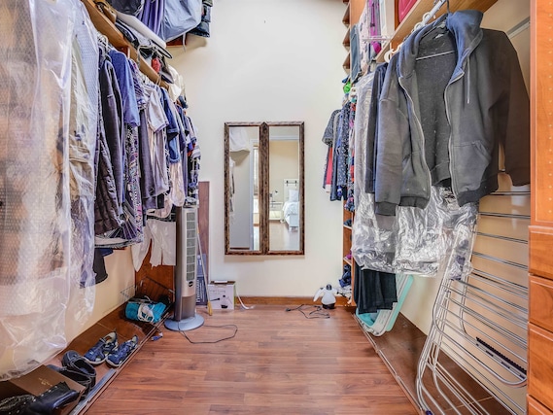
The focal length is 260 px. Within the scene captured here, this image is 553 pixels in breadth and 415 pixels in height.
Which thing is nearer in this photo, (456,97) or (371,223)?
(456,97)

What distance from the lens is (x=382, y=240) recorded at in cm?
131

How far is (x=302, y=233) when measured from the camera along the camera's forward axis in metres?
2.56

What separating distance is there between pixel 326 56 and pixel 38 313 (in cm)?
283

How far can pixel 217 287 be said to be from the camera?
2.39 m

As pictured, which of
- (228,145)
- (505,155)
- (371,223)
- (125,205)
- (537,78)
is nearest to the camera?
(537,78)

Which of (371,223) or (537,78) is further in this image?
(371,223)

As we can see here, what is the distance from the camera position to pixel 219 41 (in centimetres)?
257

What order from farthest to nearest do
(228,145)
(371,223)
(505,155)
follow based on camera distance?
(228,145)
(371,223)
(505,155)

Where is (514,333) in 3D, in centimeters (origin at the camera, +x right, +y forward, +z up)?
(91, 105, -49)

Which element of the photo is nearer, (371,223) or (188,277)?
(371,223)

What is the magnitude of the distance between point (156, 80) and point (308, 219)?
5.65 ft

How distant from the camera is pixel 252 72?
8.44 ft

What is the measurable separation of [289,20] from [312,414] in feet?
10.2

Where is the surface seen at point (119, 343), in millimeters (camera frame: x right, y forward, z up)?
(-1053, 1684, -906)

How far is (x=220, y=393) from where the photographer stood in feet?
4.46

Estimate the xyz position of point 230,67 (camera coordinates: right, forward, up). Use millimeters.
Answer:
(-461, 2566, 1389)

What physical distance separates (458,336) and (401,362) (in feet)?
1.19

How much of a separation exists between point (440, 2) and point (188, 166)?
5.68 feet

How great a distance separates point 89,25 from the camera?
3.11 feet

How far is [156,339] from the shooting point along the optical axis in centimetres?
183

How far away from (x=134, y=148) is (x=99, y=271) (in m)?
0.60

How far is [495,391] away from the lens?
1207mm
